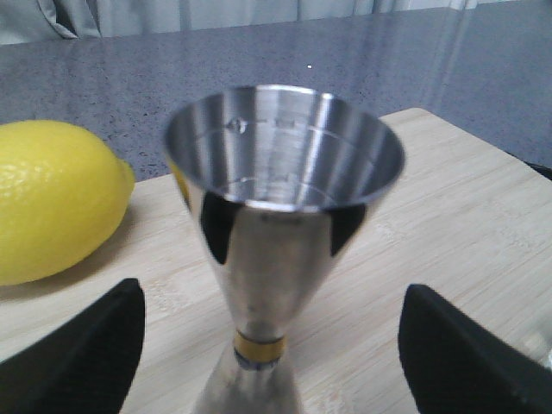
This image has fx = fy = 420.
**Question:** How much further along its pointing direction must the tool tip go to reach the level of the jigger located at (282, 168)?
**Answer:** Around 0.6 cm forward.

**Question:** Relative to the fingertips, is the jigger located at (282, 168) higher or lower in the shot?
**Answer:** In the shot, the jigger located at (282, 168) appears higher than the fingertips.

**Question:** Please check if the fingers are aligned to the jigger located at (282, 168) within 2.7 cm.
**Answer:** No.

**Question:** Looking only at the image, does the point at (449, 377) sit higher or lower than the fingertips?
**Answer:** In the image, the point at (449, 377) appears lower than the fingertips.

